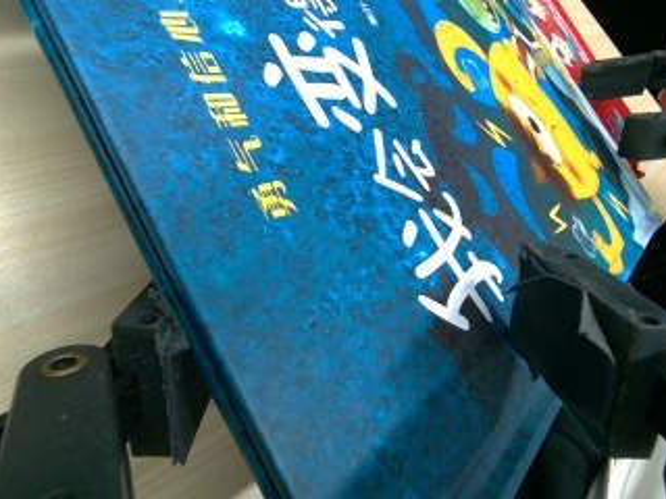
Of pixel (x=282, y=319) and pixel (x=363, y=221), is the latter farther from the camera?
Yes.
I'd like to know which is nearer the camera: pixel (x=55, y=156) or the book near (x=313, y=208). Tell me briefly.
Of pixel (x=55, y=156) and the book near (x=313, y=208), the camera is closer to the book near (x=313, y=208).
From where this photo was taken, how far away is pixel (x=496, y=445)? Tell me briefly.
Pixel (x=496, y=445) has a depth from the camera of 91mm.
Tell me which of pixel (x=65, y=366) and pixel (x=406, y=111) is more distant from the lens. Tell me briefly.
Comparing pixel (x=65, y=366) with pixel (x=406, y=111), the object at greater depth is pixel (x=406, y=111).
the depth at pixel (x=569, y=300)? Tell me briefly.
Seen from the camera, pixel (x=569, y=300) lies at a depth of 83mm.
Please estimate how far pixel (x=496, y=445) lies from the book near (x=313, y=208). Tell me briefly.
The real-world distance between pixel (x=496, y=445) and the book near (x=313, y=208) is approximately 61mm.
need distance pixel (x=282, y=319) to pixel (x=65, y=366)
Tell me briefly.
The real-world distance between pixel (x=282, y=319) and pixel (x=65, y=366) is approximately 33mm.
